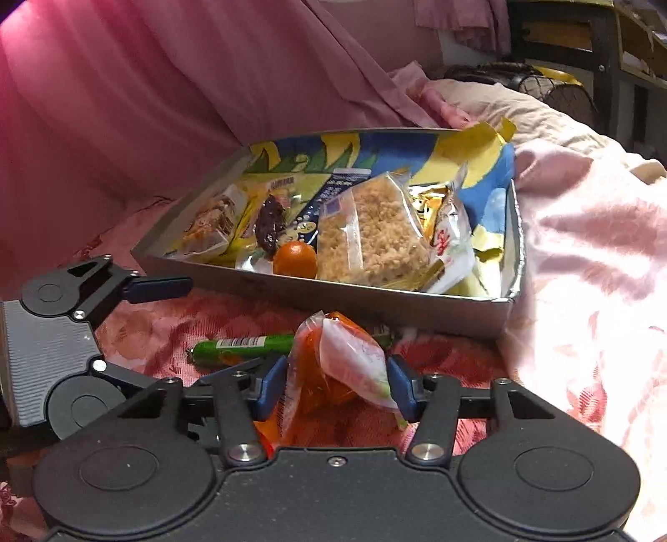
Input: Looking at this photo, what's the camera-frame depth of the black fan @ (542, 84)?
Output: 33.1 centimetres
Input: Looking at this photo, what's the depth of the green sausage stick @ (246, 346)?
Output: 19.3 centimetres
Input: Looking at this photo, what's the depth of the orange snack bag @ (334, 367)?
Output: 11.9 centimetres
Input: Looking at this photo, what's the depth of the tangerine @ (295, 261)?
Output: 20.2 centimetres
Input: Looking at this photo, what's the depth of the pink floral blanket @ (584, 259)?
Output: 18.3 centimetres
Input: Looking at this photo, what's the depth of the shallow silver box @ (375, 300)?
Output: 17.5 centimetres
